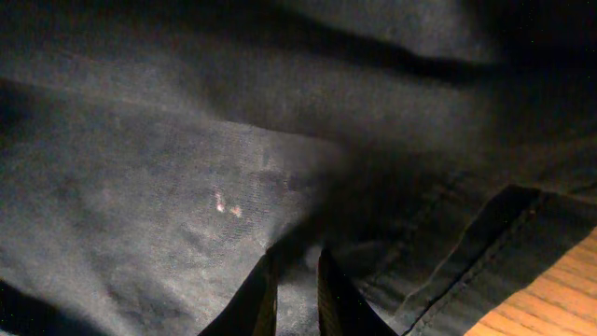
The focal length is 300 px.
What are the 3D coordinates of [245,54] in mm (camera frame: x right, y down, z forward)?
(-13, -30, 81)

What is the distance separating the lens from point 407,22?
69mm

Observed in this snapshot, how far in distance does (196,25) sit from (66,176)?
0.08 m

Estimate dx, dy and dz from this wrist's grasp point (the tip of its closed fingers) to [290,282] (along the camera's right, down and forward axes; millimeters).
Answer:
(-2, 3, 5)

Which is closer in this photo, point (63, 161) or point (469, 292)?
point (469, 292)

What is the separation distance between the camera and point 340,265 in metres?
0.09

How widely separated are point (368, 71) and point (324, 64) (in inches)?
0.45

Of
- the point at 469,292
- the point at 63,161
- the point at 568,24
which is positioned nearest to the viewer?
the point at 568,24

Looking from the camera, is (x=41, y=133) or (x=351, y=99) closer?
(x=351, y=99)

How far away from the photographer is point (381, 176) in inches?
3.32

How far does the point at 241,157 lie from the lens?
93mm

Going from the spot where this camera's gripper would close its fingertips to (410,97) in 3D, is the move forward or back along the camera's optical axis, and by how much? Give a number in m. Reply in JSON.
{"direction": "back", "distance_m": 0.019}

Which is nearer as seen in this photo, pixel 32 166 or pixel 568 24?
pixel 568 24

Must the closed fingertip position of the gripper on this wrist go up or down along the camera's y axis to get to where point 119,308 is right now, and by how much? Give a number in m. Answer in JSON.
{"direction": "down", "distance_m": 0.026}

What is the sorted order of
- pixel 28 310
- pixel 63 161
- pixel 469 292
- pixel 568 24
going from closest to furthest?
pixel 568 24, pixel 469 292, pixel 63 161, pixel 28 310

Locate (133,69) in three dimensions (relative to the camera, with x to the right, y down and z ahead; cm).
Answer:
(-4.8, -2.9, 8.9)

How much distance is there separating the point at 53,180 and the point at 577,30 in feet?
0.53

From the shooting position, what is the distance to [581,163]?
2.74 inches

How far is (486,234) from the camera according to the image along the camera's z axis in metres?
0.08

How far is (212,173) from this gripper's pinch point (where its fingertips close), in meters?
0.04

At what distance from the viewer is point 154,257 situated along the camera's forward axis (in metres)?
0.11

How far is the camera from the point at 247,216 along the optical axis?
0.321 feet

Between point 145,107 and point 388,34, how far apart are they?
0.245 ft

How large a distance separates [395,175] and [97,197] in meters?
0.10

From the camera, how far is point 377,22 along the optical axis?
70 millimetres

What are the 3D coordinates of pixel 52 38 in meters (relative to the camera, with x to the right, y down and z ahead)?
(-0.073, -0.038, 0.090)

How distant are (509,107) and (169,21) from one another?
8.9cm
